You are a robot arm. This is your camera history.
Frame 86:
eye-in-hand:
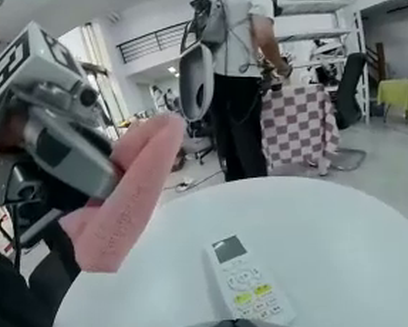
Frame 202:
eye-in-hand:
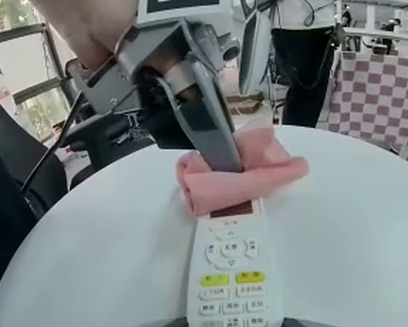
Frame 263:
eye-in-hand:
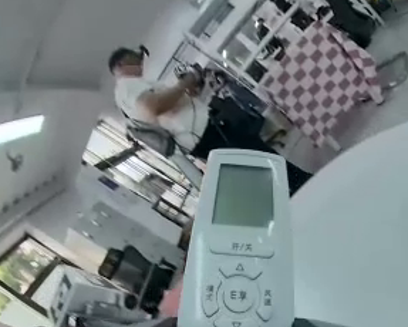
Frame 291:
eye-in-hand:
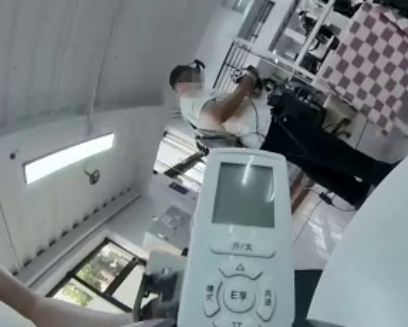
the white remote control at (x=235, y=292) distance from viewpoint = 0.082 m
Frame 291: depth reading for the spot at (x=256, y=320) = 0.073 m
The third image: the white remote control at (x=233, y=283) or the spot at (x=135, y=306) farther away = The spot at (x=135, y=306)
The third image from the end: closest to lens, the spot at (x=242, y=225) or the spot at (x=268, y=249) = The spot at (x=268, y=249)
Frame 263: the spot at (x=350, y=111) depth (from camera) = 1.677 m
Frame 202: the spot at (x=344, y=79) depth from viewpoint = 1.215 m
